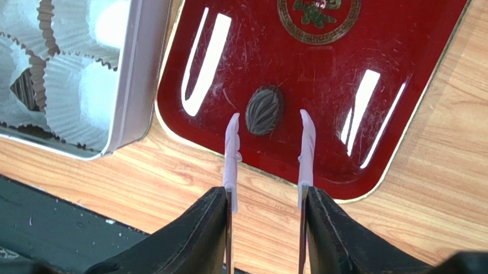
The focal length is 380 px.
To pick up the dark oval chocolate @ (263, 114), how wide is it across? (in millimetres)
approx. 25 mm
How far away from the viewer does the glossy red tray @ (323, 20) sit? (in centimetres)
approx. 25.3 cm
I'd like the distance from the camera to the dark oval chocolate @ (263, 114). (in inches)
approx. 10.1 in
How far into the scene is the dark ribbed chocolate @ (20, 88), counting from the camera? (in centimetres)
approx. 27.1 cm
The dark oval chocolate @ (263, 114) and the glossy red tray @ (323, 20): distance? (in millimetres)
approx. 75 mm
